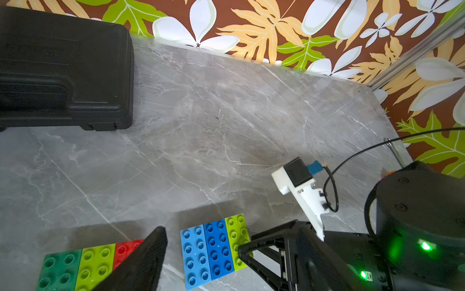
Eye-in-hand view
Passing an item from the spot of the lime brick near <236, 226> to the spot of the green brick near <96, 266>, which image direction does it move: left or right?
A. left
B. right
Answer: A.
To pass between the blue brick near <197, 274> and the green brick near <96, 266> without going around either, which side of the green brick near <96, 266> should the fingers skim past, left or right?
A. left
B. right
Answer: B.
